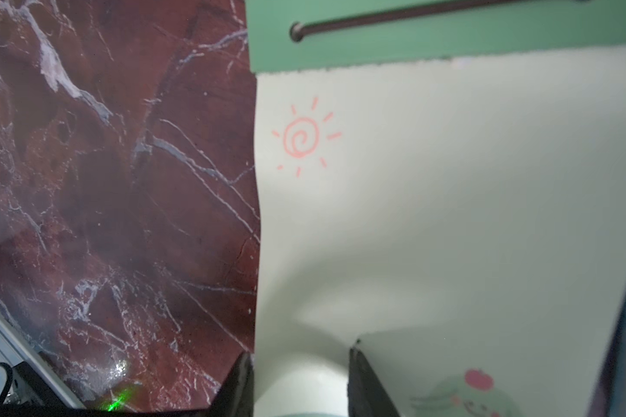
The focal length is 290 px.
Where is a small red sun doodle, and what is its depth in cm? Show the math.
Position in the image: (301, 136)
Edges: (292, 104), (326, 167)
Apparent size = √((326 − 292)² + (167 − 104)²) = 72 px
Physical size ≈ 2.1 cm
Distance from the camera = focal length × physical size ÷ apparent size = 290 × 2.1 ÷ 72 = 8.5 cm
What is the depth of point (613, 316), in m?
0.063
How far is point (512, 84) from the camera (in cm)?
6.4
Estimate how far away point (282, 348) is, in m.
0.110
